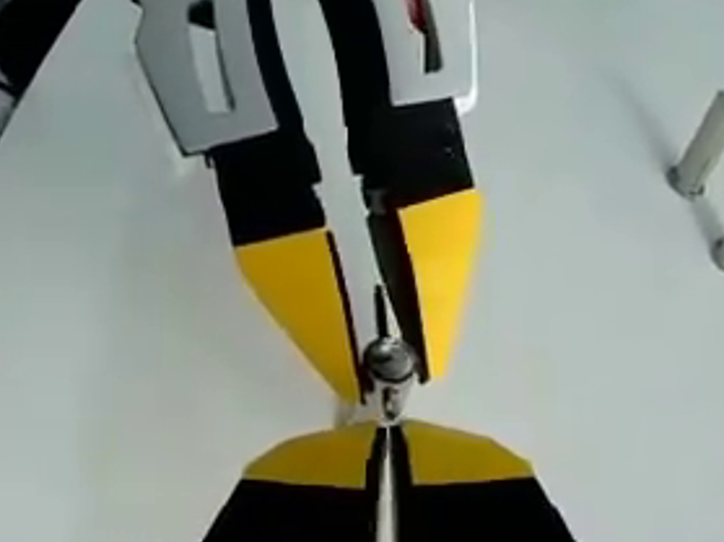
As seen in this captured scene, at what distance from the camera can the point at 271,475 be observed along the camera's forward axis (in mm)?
91

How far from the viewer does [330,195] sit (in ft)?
0.847

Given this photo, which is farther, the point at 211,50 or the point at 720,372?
the point at 720,372

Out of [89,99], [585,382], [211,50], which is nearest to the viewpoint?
[211,50]

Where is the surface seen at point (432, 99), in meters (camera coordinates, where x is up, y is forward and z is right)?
(0.039, 0.122, 0.016)

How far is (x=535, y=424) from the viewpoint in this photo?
19.4cm

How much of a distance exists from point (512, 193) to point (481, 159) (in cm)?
2.7

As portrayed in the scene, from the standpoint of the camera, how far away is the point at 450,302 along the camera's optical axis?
0.131 metres

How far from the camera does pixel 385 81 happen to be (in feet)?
0.392

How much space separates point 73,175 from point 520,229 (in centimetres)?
22.3

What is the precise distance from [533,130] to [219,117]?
24.1 cm

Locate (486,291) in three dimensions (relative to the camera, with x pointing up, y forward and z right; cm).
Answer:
(-1.0, 23.1, 5.3)

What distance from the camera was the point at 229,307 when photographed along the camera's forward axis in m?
0.213

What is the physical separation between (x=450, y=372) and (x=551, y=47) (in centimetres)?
29.2

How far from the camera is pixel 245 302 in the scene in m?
0.216

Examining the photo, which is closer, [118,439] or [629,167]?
[118,439]

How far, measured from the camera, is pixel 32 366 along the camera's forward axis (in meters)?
0.184

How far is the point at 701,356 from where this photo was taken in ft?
0.709

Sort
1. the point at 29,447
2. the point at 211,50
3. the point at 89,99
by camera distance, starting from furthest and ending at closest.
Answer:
the point at 89,99, the point at 29,447, the point at 211,50

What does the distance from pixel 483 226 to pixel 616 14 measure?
1.149 feet

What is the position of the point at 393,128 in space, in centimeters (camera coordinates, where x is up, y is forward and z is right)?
(3.2, 12.1, 0.7)

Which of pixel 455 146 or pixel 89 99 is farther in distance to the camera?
pixel 89 99

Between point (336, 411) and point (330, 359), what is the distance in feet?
0.236
